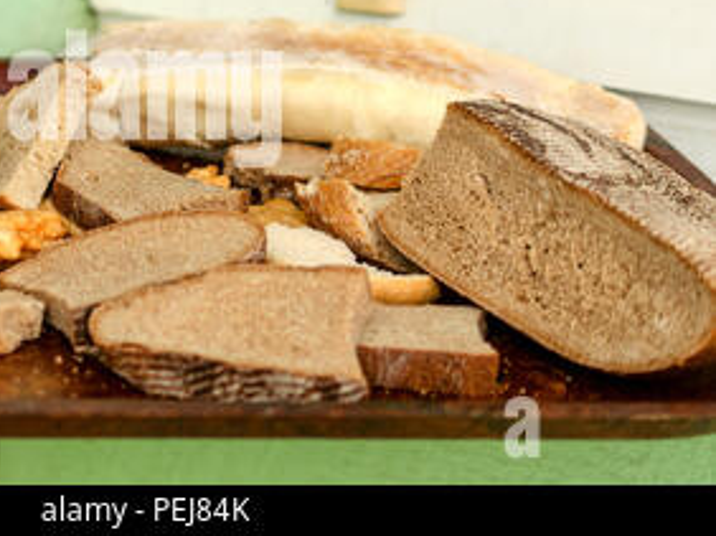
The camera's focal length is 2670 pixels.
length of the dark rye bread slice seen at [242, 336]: 0.099 meters
